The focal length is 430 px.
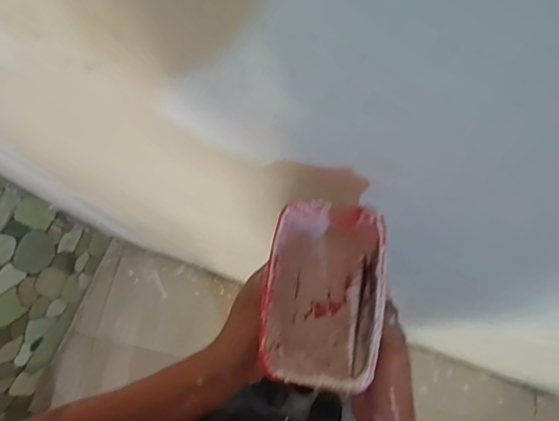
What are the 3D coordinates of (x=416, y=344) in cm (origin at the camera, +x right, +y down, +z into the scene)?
(55.1, 54.0, 174.5)

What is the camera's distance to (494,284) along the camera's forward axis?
74.9cm

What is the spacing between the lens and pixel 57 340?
1.831 m

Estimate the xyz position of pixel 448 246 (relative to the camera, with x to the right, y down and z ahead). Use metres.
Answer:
(0.308, 0.066, 0.789)

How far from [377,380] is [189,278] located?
1595mm

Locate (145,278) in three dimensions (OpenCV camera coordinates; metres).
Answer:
(-0.597, 0.301, 1.930)

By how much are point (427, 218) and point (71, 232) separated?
4.657 feet

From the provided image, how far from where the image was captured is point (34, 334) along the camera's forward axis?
5.549ft

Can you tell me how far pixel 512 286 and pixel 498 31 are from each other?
410 mm

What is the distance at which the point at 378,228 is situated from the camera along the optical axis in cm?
38.1

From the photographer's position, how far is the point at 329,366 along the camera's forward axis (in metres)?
0.408

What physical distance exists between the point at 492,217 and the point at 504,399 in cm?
126.4

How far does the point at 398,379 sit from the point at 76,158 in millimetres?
1200

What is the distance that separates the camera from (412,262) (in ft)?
2.756

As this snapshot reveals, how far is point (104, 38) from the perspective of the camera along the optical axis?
0.374 metres

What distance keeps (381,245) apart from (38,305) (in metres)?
1.678

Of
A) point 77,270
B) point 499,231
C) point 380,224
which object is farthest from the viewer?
point 77,270

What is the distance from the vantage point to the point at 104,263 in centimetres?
197.7

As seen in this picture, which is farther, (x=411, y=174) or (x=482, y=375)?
(x=482, y=375)

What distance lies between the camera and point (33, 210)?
4.878 ft

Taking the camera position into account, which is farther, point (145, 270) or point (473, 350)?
point (145, 270)

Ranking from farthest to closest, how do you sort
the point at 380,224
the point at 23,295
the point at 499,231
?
1. the point at 23,295
2. the point at 499,231
3. the point at 380,224

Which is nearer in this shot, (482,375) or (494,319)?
(494,319)
